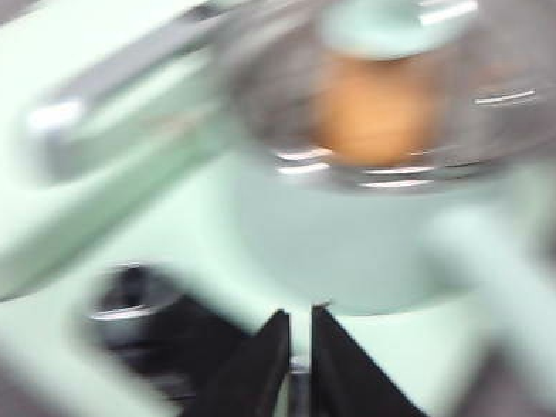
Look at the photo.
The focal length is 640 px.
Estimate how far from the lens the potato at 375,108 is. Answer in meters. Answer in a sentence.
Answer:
The potato at 375,108 appears at a camera distance of 0.280 meters.
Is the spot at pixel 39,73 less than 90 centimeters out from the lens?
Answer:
Yep
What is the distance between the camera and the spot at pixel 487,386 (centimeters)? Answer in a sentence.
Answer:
The spot at pixel 487,386 sits 33.5 centimeters from the camera.
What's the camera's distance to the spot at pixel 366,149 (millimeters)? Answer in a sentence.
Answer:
The range from the camera to the spot at pixel 366,149 is 276 millimeters.
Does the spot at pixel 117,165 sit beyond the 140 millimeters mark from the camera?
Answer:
Yep
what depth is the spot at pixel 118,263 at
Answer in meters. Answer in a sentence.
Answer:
The spot at pixel 118,263 sits 0.321 meters from the camera.
